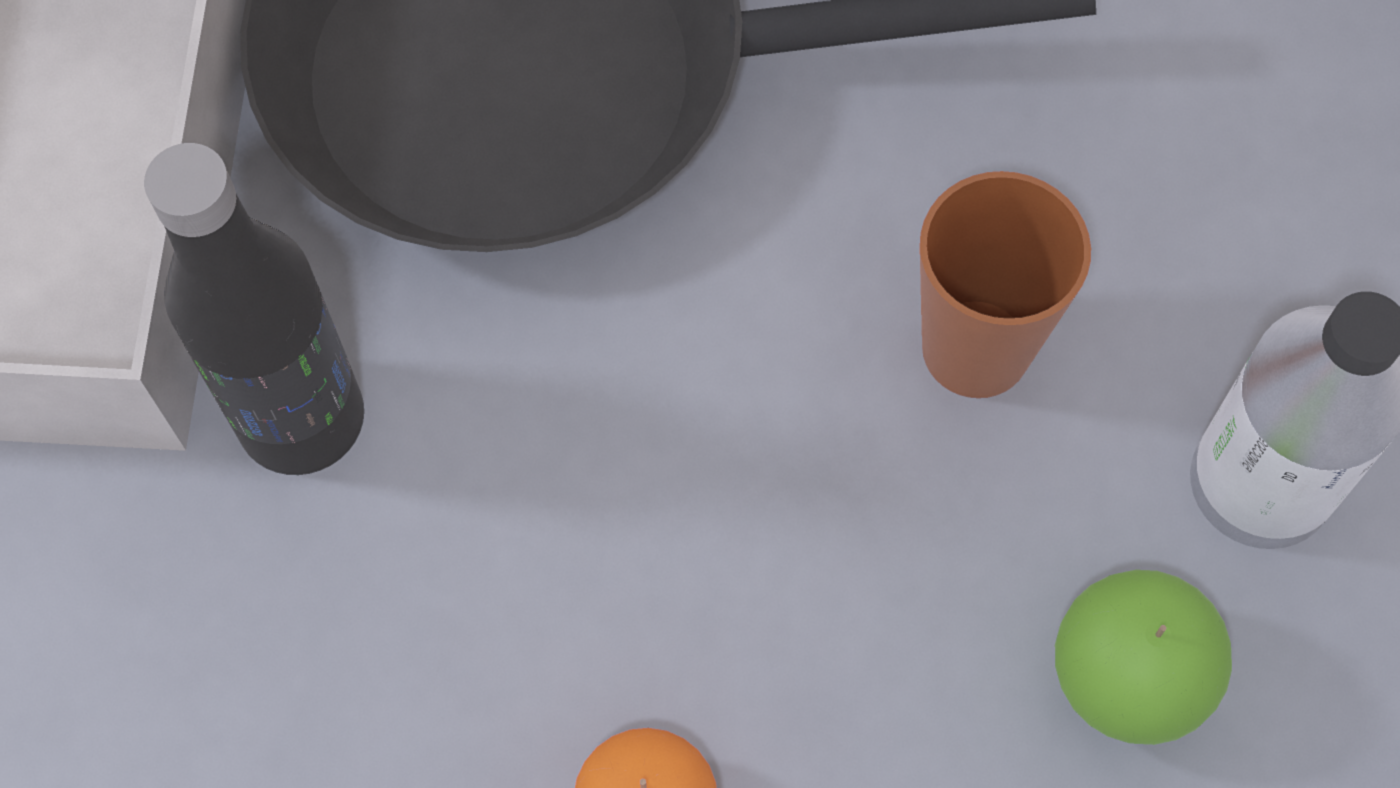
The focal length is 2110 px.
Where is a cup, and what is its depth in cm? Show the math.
Position in the image: (997, 273)
Edges: (920, 284), (1082, 284)
Apparent size = 1082 − 920 = 162 px
Physical size ≈ 7.1 cm
Depth = focal length × physical size / apparent size = 2110 × 7.1 / 162 = 92.5 cm
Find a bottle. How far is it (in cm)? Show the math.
Position in the image: (1302, 422)
Edges: (1239, 375), (1376, 458)
Apparent size = √((1376 − 1239)² + (458 − 375)²) = 160 px
Physical size ≈ 6.3 cm
Depth = focal length × physical size / apparent size = 2110 × 6.3 / 160 = 83.1 cm
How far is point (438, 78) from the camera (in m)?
1.05
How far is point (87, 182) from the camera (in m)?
1.03
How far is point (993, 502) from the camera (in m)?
0.96
